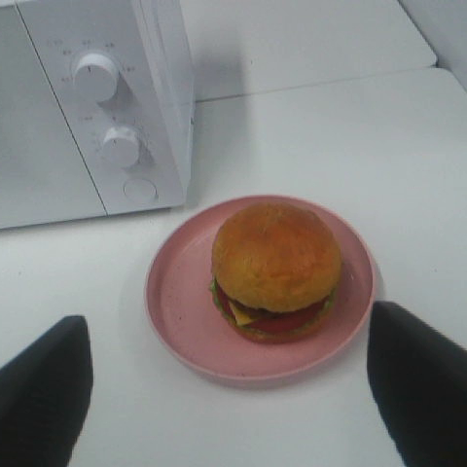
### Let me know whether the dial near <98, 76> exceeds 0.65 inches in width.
Yes

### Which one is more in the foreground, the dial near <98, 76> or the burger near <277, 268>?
The burger

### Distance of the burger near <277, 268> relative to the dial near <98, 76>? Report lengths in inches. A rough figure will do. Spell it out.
Nine inches

